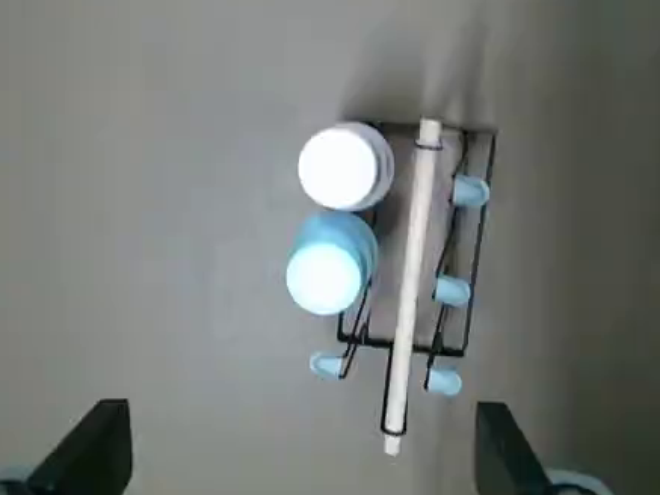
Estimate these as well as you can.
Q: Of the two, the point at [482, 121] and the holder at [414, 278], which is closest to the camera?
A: The holder at [414, 278].
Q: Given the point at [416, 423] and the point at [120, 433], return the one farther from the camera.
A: The point at [416, 423].
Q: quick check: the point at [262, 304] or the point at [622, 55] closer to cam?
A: The point at [622, 55].
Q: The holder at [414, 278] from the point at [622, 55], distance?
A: 30.8 centimetres.
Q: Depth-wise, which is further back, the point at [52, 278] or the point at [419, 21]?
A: The point at [52, 278].
